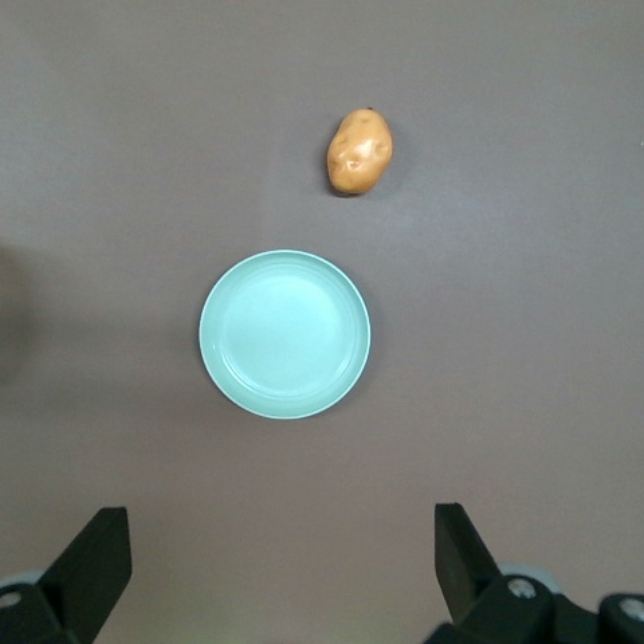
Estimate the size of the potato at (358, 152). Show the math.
Actual size ~ 9.0 cm
Edges: (340, 190), (379, 113)
Apparent size = sqrt((379 - 340)**2 + (190 - 113)**2) = 86 px
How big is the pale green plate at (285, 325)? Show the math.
Actual size ~ 19.5 cm
Edges: (200, 334), (369, 334)
Apparent size = 369 - 200 = 169 px
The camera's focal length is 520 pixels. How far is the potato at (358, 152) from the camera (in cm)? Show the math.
Depth = focal length * actual size / apparent size = 520 * 9.0 / 86 = 54.4 cm
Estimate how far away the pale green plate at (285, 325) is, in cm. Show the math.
Depth = focal length * actual size / apparent size = 520 * 19.5 / 169 = 60.0 cm
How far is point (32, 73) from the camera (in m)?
0.58
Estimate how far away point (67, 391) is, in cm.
62.6
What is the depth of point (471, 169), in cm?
60.1
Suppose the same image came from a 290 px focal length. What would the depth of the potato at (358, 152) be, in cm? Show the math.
Depth = focal length * actual size / apparent size = 290 * 9.0 / 86 = 30.3 cm
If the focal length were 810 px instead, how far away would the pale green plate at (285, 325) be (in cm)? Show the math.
Depth = focal length * actual size / apparent size = 810 * 19.5 / 169 = 93.5 cm
